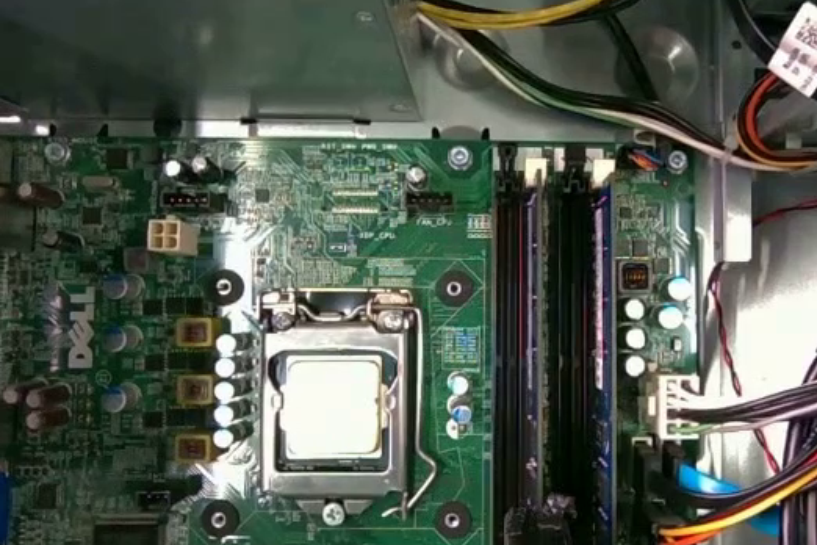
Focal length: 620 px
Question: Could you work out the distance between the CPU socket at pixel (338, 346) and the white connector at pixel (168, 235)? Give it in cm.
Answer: Going straight from the CPU socket at pixel (338, 346) to the white connector at pixel (168, 235) covers 6.3 cm.

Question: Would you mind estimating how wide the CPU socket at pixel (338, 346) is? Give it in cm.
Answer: For the CPU socket at pixel (338, 346), the width is 4.7 cm.

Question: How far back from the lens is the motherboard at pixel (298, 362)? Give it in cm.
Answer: The estimated depth of the motherboard at pixel (298, 362) from the camera is 19.6 cm.

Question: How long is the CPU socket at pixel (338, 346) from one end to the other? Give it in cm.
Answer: The physical length of the CPU socket at pixel (338, 346) comes to roughly 6.7 cm.

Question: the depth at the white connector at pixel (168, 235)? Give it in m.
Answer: From where the picture was taken, the white connector at pixel (168, 235) is about 0.191 m away.

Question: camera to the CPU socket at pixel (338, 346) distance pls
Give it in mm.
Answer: Relative to the camera, the CPU socket at pixel (338, 346) sits at a depth of 197 mm.

